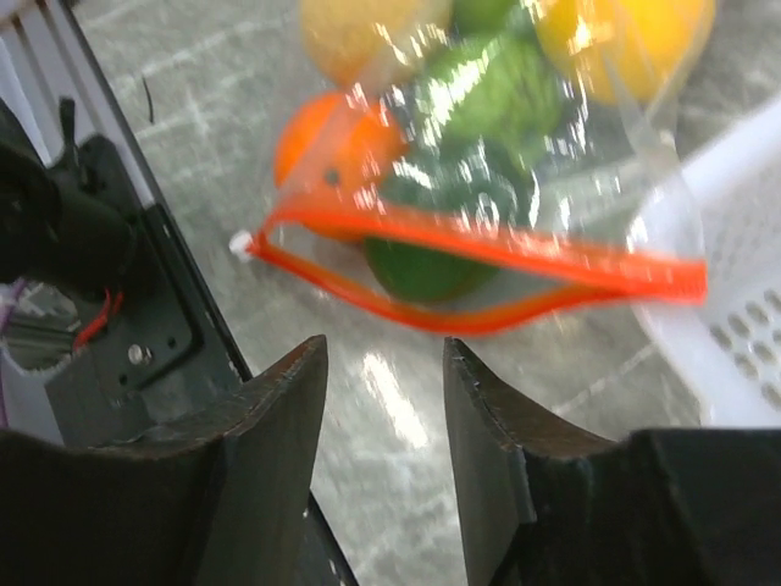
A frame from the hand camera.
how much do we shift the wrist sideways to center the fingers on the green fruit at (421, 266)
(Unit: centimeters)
Right 1.5 cm
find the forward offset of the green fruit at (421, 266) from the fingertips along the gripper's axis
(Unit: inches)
2.7 in
